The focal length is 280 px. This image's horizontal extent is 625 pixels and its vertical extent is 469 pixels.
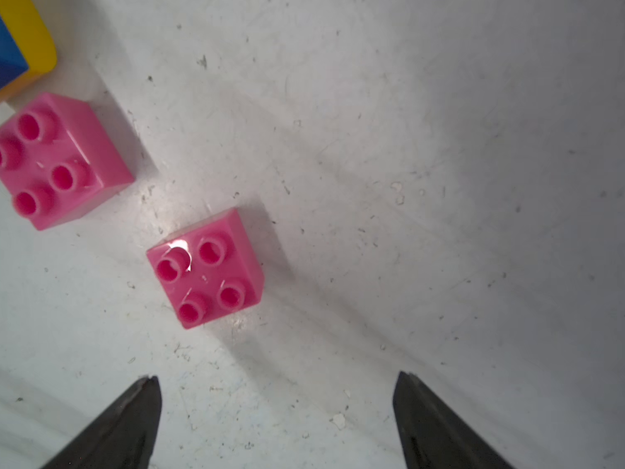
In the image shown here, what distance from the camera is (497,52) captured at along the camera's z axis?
103 mm

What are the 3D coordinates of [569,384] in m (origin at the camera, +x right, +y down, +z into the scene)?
(0.112, 0.062, 0.141)

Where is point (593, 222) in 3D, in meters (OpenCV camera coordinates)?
(0.105, -0.004, 0.122)

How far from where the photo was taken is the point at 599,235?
12.3cm

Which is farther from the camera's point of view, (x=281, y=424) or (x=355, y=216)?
(x=281, y=424)

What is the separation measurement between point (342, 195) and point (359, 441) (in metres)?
0.114

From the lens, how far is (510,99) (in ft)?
0.351

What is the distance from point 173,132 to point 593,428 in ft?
0.728

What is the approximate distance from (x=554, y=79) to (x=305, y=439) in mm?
170

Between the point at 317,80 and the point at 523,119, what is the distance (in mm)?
73

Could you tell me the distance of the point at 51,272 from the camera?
107mm

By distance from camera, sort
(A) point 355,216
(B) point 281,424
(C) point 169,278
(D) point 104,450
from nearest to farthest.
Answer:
(D) point 104,450, (C) point 169,278, (A) point 355,216, (B) point 281,424

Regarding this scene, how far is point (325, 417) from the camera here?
0.448ft

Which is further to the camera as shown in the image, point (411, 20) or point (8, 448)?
point (8, 448)

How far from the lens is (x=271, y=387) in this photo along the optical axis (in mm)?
130

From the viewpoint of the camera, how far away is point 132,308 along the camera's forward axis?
114mm

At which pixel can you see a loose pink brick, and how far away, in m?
(206, 268), 0.092 m

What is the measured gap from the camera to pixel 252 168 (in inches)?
4.10
